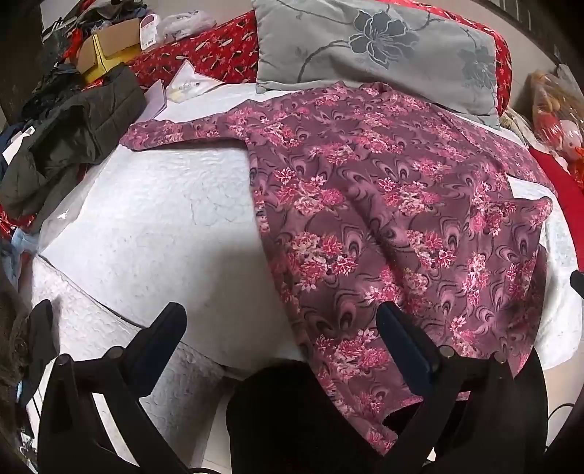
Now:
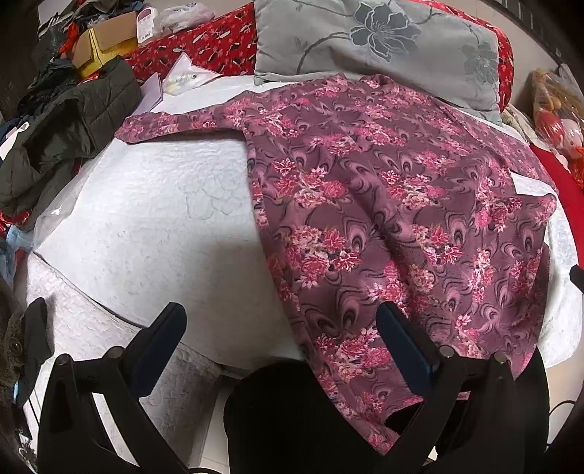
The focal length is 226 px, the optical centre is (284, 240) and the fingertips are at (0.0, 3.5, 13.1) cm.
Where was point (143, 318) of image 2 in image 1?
[148, 320]
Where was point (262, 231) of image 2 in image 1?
[264, 237]
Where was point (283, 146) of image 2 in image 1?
[284, 155]
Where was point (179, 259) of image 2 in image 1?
[184, 263]
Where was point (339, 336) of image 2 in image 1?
[337, 337]
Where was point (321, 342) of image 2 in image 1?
[320, 343]
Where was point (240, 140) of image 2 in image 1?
[242, 150]
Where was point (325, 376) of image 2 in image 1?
[324, 375]
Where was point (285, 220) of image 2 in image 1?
[286, 227]
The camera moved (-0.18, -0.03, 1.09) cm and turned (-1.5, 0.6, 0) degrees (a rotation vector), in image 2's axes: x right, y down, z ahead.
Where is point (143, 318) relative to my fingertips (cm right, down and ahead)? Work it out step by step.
Same point in image 1: (148, 320)
Lens distortion: too large to triangulate
Depth by eye ≈ 20.2 cm
Right of the camera ≈ -15.5 cm
Down from the camera ≈ 8.5 cm
From the fingertips = (right, down, depth) − fingertips = (-15.5, 8.5, 20.2) − (0.0, 3.5, 13.1) = (-15.5, 5.0, 7.1) cm
If I closed now, would that point be between the fingertips? no
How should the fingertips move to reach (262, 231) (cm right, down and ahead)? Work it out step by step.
Same point in image 1: (264, 237)
Lens distortion: small
Corrected for the turn = (264, 237) rotated by (1.5, -0.6, 0) degrees = (262, 231)
Disparity in x = 262 − 262 = 0 px, too small to triangulate
Depth by eye ≈ 21.1 cm
Right of the camera = (x − centre x) × depth / focal length = (262 − 284) × 21.1 / 226 = -2.1 cm
Down from the camera = (y − centre y) × depth / focal length = (231 − 240) × 21.1 / 226 = -0.8 cm
From the fingertips = (right, down, depth) − fingertips = (-2.1, -0.8, 21.1) − (0.0, 3.5, 13.1) = (-2.1, -4.3, 8.0) cm
If I closed now, would that point be between the fingertips? no
